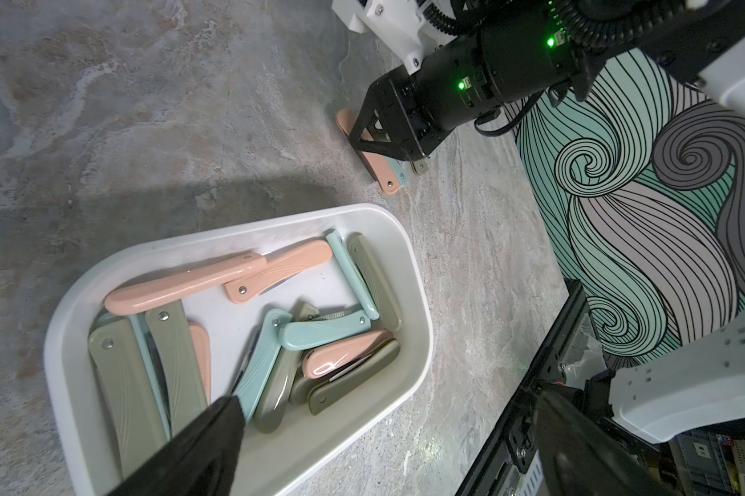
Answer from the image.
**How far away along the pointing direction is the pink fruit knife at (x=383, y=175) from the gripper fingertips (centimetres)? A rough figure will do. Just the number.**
28

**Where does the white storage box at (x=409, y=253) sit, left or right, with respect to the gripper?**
right

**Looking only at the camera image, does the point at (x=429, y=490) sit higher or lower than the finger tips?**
lower

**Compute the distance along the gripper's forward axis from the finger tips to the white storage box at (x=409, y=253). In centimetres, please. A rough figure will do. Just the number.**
19

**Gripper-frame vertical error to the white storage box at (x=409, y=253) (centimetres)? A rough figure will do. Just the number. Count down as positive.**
6

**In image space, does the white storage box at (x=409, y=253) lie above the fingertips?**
yes

